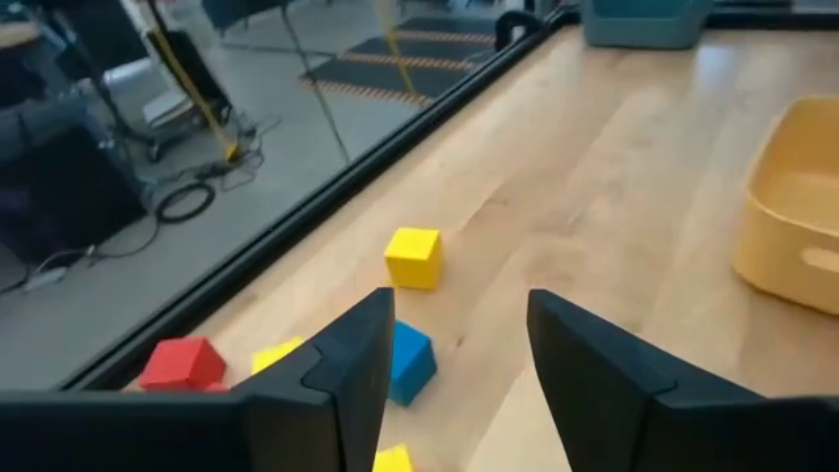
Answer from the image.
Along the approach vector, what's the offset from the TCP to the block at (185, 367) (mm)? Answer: 98 millimetres.
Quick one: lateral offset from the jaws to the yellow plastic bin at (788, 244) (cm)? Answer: 17.4 centimetres right.
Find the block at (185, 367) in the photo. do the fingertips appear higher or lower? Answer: Higher.
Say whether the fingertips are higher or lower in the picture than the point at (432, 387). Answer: Higher.
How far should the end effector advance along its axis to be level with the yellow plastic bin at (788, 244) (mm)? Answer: 102 millimetres.
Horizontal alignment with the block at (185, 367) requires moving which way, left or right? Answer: Left.
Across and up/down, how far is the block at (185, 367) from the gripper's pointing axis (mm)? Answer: 142 millimetres left, then 90 millimetres down.
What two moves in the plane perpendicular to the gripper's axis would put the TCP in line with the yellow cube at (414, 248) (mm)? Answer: 16 millimetres left, then 44 millimetres down.
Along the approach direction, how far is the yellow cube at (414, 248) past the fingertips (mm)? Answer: 163 millimetres.
